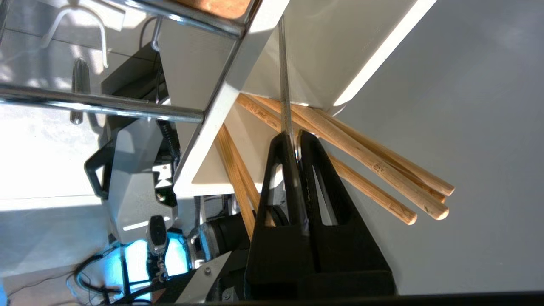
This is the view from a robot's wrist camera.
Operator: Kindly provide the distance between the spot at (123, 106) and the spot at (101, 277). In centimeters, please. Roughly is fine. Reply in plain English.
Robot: Going straight from the spot at (123, 106) to the spot at (101, 277) covers 183 centimeters.
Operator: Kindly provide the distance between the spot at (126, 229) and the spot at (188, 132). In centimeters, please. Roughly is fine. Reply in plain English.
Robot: Going straight from the spot at (126, 229) to the spot at (188, 132) covers 76 centimeters.
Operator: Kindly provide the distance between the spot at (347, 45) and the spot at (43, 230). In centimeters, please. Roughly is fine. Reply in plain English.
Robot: Going straight from the spot at (347, 45) to the spot at (43, 230) covers 137 centimeters.
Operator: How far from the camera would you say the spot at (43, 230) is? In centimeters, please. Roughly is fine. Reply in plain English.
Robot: The spot at (43, 230) lies at roughly 108 centimeters from the camera.
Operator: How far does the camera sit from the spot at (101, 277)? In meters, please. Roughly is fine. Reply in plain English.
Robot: The spot at (101, 277) sits 1.56 meters from the camera.
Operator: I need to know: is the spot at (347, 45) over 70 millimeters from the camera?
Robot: Yes
